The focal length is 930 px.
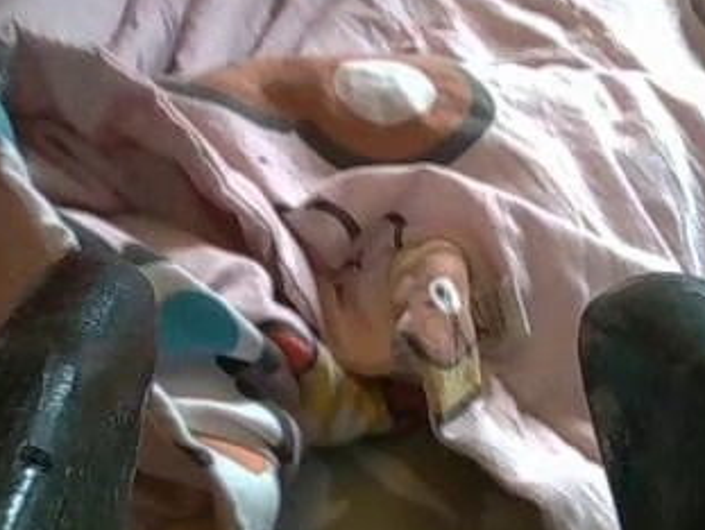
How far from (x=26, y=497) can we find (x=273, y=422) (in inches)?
8.74

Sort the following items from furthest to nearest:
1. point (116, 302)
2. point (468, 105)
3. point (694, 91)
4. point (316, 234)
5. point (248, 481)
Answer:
1. point (694, 91)
2. point (468, 105)
3. point (316, 234)
4. point (248, 481)
5. point (116, 302)

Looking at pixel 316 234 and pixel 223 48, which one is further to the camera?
pixel 223 48

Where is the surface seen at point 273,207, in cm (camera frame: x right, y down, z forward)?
(-3.1, -2.2, 34.4)

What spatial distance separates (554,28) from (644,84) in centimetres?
20.0

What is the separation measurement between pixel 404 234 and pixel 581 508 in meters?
0.112

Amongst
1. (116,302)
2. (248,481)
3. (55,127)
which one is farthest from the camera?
(55,127)

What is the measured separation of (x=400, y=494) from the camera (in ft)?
1.075

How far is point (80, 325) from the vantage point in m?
0.082

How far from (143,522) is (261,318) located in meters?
0.072

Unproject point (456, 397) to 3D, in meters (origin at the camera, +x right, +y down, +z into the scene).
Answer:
(0.032, 0.042, 0.286)

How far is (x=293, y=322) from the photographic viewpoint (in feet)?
0.975

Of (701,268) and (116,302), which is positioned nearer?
(116,302)

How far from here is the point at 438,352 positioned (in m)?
0.282

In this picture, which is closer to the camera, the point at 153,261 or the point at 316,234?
the point at 153,261

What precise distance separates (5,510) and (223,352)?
22.0 cm

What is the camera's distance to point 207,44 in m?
0.490

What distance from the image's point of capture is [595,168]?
379 millimetres

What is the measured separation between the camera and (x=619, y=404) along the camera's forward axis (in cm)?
9.5

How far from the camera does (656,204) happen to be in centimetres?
39.8

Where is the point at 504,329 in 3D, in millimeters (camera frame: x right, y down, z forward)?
(51, 22, 312)

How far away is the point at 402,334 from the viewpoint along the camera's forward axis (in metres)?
0.280

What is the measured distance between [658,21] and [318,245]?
1.478 feet
